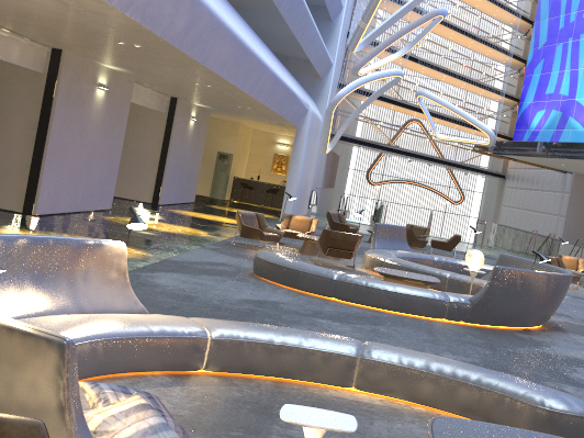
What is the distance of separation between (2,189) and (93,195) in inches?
149

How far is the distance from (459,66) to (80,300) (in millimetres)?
50616

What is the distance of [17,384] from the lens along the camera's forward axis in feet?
14.5

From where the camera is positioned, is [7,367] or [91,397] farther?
[91,397]

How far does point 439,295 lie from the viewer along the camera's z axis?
14659 mm

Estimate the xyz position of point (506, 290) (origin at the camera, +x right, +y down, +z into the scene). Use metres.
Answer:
(3.29, 1.10, 14.74)

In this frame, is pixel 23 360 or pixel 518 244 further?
pixel 518 244

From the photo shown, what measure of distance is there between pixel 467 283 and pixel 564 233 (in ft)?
106

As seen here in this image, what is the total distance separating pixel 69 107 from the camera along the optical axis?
2105 centimetres

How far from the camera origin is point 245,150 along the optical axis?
46.3 metres

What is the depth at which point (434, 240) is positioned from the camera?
1196 inches

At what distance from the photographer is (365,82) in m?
37.0

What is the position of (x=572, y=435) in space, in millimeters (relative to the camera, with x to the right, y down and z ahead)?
(2253, 1740, 7726)

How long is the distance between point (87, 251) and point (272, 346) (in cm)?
178

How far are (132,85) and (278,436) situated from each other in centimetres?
1950

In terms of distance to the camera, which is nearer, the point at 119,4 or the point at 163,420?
the point at 163,420

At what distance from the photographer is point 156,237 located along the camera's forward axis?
798 inches

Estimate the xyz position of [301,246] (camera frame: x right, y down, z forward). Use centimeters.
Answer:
(25, 68, 2452)

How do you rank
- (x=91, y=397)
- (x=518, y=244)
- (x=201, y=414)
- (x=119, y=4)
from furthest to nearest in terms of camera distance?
(x=518, y=244) > (x=119, y=4) > (x=201, y=414) > (x=91, y=397)

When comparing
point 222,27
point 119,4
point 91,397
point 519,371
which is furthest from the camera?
point 222,27

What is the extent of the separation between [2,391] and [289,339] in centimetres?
441

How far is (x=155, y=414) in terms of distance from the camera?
15.2 ft

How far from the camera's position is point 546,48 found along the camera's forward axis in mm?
42665
